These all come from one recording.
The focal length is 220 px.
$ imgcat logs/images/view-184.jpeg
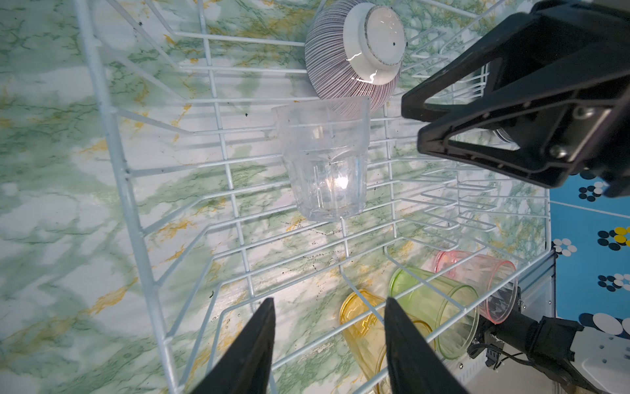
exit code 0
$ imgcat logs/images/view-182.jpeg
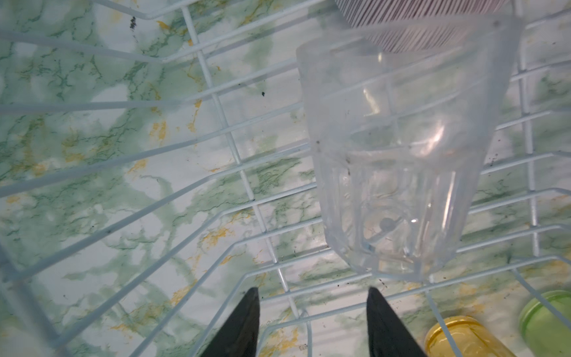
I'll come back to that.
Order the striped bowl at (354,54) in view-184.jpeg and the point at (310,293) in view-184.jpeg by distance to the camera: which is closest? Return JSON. {"value": "striped bowl at (354,54) in view-184.jpeg"}
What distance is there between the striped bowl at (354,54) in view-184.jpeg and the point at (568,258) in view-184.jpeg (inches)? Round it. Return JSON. {"value_in": 32}
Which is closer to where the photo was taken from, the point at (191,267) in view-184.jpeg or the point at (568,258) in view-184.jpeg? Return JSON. {"value": "point at (191,267) in view-184.jpeg"}
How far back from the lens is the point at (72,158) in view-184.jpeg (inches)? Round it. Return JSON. {"value_in": 7}
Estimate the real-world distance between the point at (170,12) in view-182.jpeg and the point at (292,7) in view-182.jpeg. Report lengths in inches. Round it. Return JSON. {"value_in": 3}
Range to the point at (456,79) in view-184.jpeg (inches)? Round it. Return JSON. {"value_in": 6}
